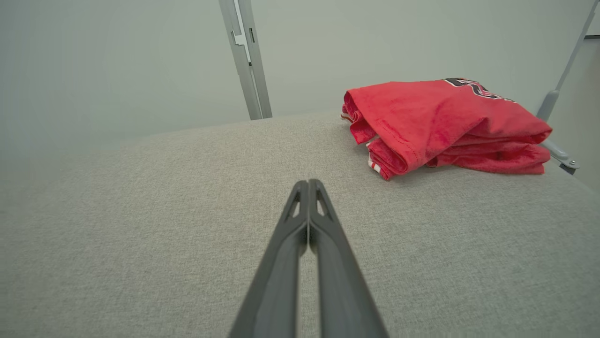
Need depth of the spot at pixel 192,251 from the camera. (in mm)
213 millimetres
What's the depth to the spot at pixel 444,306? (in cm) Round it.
16 centimetres
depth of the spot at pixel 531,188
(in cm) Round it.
24 centimetres
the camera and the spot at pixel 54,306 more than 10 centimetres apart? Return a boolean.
true
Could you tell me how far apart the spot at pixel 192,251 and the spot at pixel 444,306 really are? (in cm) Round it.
21 centimetres
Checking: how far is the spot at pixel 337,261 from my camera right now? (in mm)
66 millimetres
